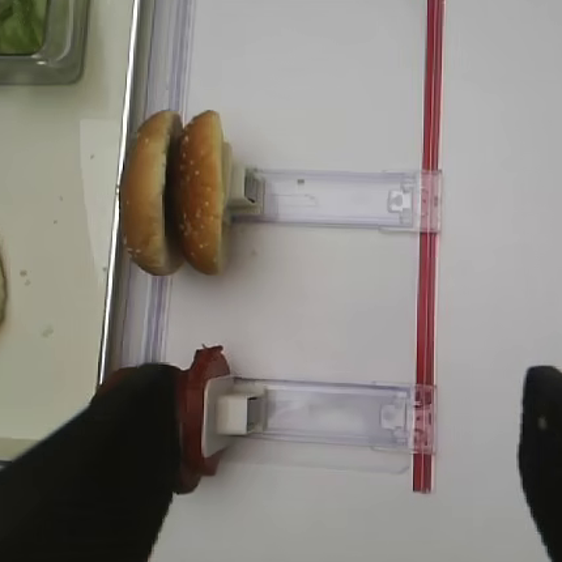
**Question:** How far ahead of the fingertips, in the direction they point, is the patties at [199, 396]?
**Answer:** 0.17 m

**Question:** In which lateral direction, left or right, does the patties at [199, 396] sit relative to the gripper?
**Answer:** Left

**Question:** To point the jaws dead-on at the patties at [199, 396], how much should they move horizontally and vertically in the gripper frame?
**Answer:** 0.07 m left, then 0.12 m down

